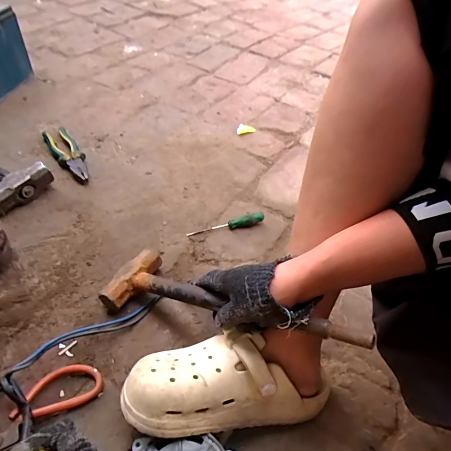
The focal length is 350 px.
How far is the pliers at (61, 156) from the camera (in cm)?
73.2
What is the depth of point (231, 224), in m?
0.637
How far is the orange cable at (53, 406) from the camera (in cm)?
42.8
